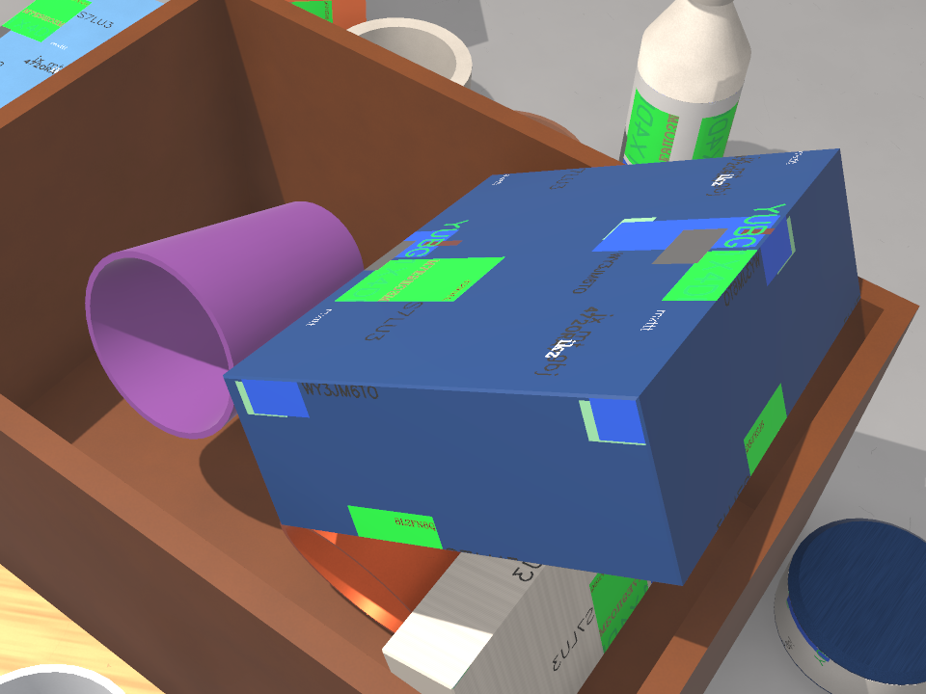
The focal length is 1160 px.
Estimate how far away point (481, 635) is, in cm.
44.4
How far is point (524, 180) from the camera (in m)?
0.515
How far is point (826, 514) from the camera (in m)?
0.604
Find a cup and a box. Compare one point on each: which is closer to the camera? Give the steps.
Cup: pixel (237, 294), depth ≈ 48.5 cm
Box: pixel (561, 363), depth ≈ 34.1 cm
Compare the depths: 34.1 < 48.5
Closer to the camera: box
